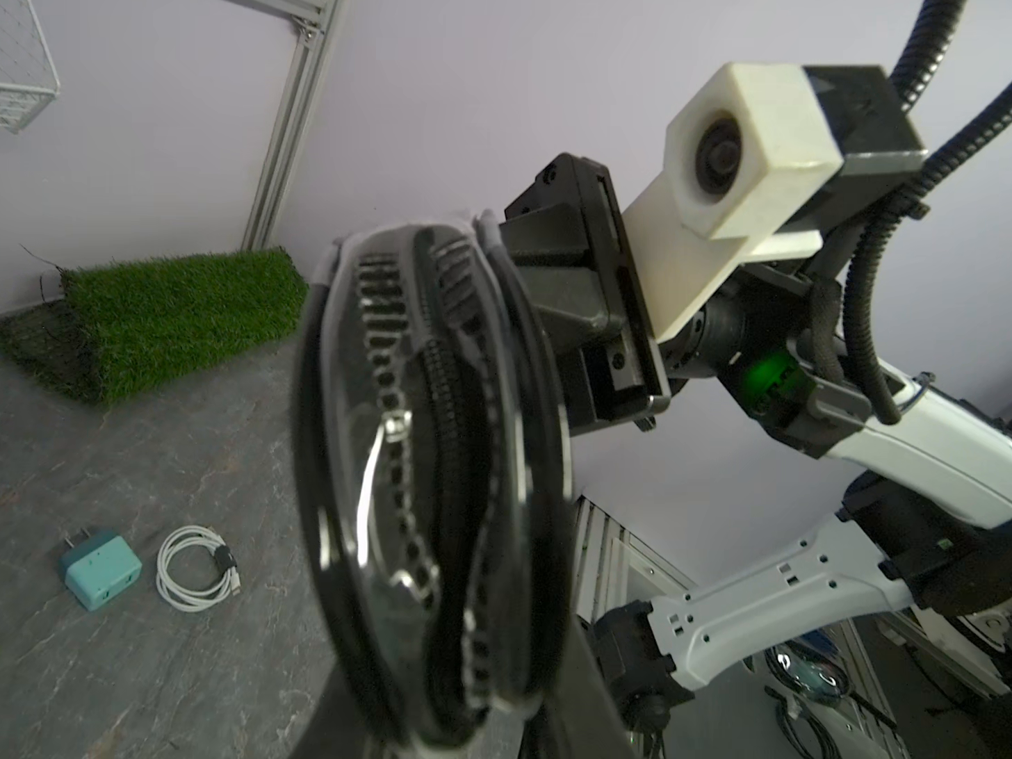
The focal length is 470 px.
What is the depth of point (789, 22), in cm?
52.9
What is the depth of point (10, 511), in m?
0.400
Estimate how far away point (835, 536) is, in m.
0.377
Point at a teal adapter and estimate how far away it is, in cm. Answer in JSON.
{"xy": [97, 567], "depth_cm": 37.9}
